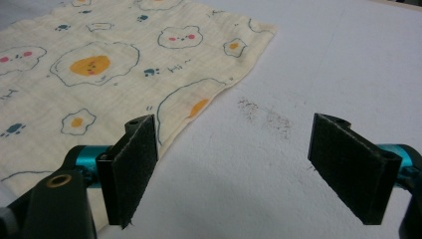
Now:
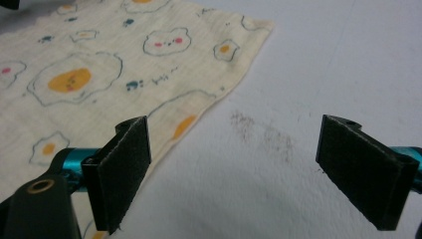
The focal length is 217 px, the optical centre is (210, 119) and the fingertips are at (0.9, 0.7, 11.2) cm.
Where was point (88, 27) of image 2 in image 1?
[103, 19]
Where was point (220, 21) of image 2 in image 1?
[230, 22]
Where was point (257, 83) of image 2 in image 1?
[261, 76]
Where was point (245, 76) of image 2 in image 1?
[251, 70]
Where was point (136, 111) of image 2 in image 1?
[155, 93]
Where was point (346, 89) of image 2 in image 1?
[335, 83]
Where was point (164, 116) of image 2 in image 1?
[180, 98]
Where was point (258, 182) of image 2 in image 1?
[262, 153]
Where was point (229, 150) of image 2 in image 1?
[237, 128]
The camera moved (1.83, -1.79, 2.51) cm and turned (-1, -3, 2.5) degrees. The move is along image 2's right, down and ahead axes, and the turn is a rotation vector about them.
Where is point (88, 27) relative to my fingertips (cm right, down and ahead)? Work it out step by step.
In image 1: (103, 19)
Lens distortion: small
With the camera's turn undone = (103, 19) rotated by (1, 3, -2.5) degrees = (112, 21)
Disparity in x = 112 - 88 = 24 px
Pixels from centre = 112 - 210 = -98 px
Depth = (focal length * move right - pixels from centre * move ahead) / disparity = (217 * 1.83 - (-98) * 2.51) / 24 = (397.11 - (-245.98)) / 24 = 643.09 / 24 = 26.8 cm
Right of the camera ≈ -15.3 cm
Down from the camera ≈ -11.5 cm
Offset = (right, down, depth) - fingertips = (-15.3, -11.5, 26.8) - (0.9, 0.7, 11.2) = (-16.2, -12.2, 15.6) cm
Between the fingers? no
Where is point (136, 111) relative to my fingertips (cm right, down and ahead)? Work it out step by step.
In image 1: (155, 93)
Lens distortion: small
With the camera's turn undone = (155, 93) rotated by (1, 3, -2.5) degrees = (166, 92)
Disparity in x = 166 - 136 = 30 px
Pixels from centre = 166 - 210 = -44 px
Depth = (focal length * move right - pixels from centre * move ahead) / disparity = (217 * 1.83 - (-44) * 2.51) / 30 = (397.11 - (-110.44)) / 30 = 507.55 / 30 = 16.9 cm
Right of the camera = (x - centre x) * depth / focal length = (136 - 210) * 16.9 / 217 = -5.8 cm
Down from the camera = (y - centre y) * depth / focal length = (111 - 119) * 16.9 / 217 = -0.6 cm
Offset = (right, down, depth) - fingertips = (-5.8, -0.6, 16.9) - (0.9, 0.7, 11.2) = (-6.7, -1.3, 5.7) cm
Between the fingers? no
